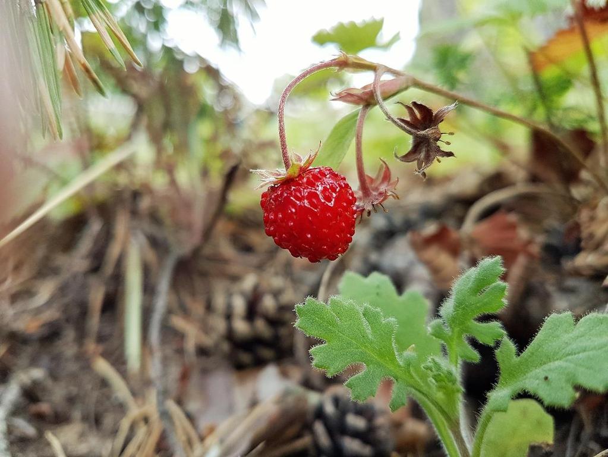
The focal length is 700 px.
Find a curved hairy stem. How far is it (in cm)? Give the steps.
Position in the image: (284, 99)
Edge pixels: (283, 162), (317, 63)
Apparent span = √((317 - 283)² + (162 - 63)²) = 105 px
Real span ≈ 1.4 cm
Distance = focal length · real span / apparent span = 700 · 1.4 / 105 = 9.3 cm
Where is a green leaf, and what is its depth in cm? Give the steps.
Position in the image: (408, 333)
Edge pixels: (350, 271), (457, 411)
Apparent span = √((457 - 350)² + (411 - 271)²) = 176 px
Real span ≈ 2.7 cm
Distance = focal length · real span / apparent span = 700 · 2.7 / 176 = 10.7 cm
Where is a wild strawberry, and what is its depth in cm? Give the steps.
Position in the image: (311, 214)
Edge pixels: (260, 202), (353, 225)
Apparent span = √((353 - 260)² + (225 - 202)²) = 96 px
Real span ≈ 1.3 cm
Distance = focal length · real span / apparent span = 700 · 1.3 / 96 = 9.5 cm
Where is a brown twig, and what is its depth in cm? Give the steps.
Position in the image: (500, 198)
Edge pixels: (463, 221), (569, 194)
Apparent span = √((569 - 463)² + (221 - 194)²) = 109 px
Real span ≈ 2.6 cm
Distance = focal length · real span / apparent span = 700 · 2.6 / 109 = 16.7 cm
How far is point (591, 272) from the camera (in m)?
0.13
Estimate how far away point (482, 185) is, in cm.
20.0
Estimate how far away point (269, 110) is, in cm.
19.8
